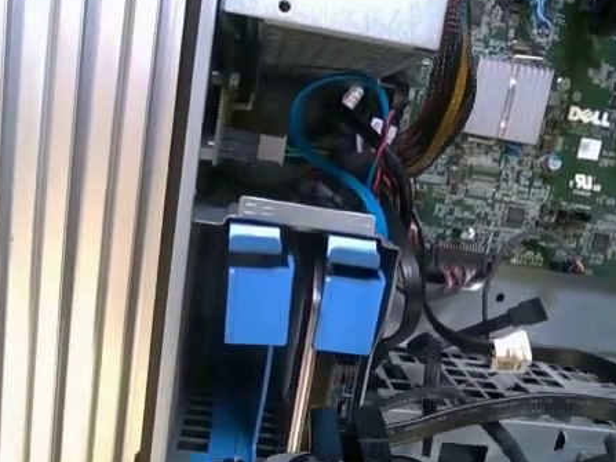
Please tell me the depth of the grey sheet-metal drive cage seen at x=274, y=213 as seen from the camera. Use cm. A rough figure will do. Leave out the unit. 17
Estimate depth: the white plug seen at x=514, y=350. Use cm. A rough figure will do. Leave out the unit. 30
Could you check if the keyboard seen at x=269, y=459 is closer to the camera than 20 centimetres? Keyboard not found.
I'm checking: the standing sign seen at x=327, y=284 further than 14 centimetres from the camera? Not visible.
